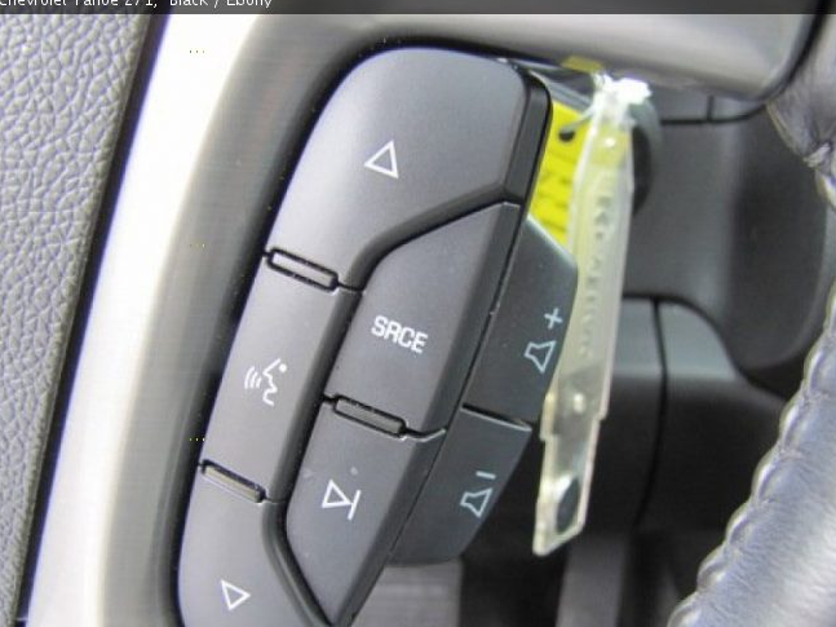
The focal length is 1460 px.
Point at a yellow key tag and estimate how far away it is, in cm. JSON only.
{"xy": [593, 292], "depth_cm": 24.1}
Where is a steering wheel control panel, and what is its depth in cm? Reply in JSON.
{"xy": [374, 365], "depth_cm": 16.0}
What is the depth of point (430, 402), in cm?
16.0
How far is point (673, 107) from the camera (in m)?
0.28
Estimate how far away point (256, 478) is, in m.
0.17
